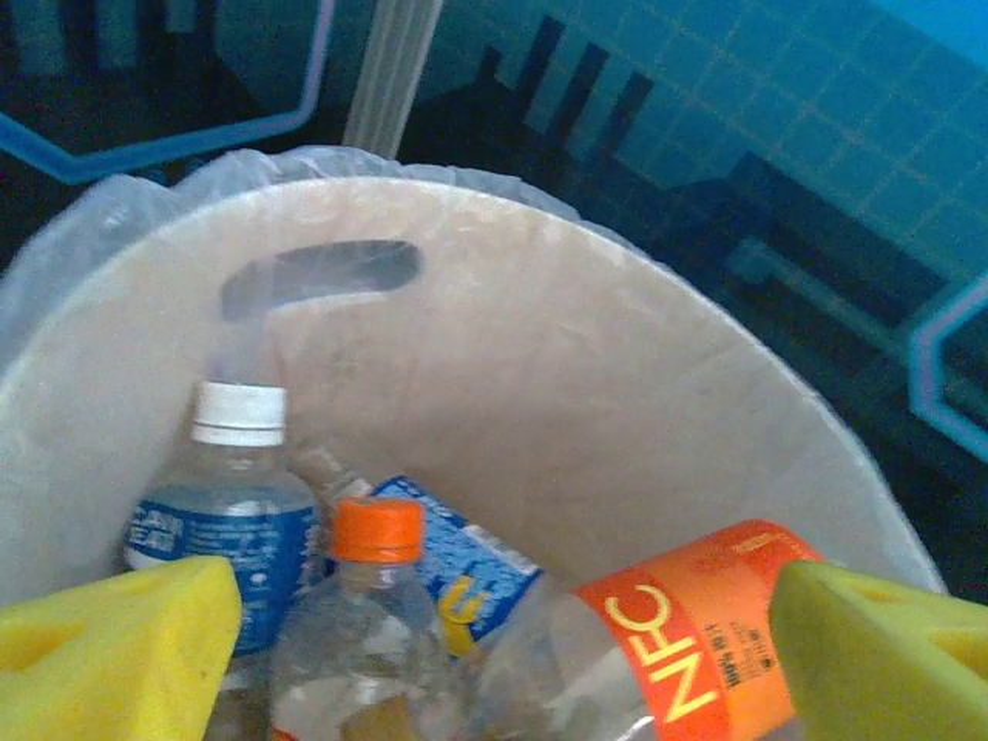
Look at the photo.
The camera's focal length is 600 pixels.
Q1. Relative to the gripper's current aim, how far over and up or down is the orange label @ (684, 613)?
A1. 0.049 m right / 0.059 m down

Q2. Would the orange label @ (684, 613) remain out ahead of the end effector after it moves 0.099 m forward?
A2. no

